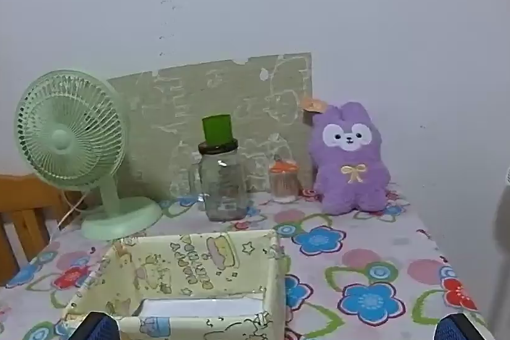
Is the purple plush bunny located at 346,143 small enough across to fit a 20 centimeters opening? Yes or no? Yes.
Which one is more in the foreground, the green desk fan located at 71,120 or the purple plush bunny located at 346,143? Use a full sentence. In the comparison between the green desk fan located at 71,120 and the purple plush bunny located at 346,143, the closer to the camera is the green desk fan.
